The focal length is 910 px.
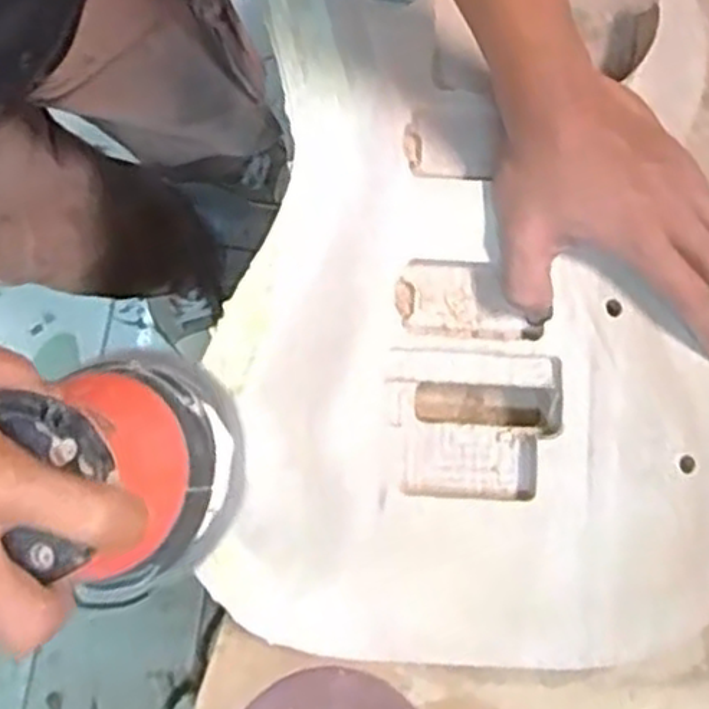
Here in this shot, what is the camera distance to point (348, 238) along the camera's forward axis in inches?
19.85

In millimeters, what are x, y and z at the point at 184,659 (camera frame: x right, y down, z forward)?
(-213, 377, 1256)

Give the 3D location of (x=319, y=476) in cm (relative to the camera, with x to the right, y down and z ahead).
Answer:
(-1.7, 6.1, 49.4)

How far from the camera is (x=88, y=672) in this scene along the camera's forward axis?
1.261 meters

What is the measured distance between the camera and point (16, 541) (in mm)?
364

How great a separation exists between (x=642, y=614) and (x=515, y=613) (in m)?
0.065

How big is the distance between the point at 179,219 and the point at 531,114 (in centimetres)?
79.2

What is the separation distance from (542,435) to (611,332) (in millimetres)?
66

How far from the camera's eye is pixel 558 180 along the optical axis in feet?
1.511

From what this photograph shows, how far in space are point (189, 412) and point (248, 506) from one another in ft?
0.210

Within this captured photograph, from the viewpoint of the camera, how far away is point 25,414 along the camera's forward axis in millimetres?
371

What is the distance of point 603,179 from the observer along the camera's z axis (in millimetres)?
457

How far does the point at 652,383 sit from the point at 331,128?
226 millimetres

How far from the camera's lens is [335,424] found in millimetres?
496

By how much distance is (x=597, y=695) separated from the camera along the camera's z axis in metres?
0.531

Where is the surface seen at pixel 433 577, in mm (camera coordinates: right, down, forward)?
(41, 111, 491)

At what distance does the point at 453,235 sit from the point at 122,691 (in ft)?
3.152

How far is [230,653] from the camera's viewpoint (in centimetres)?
54.0
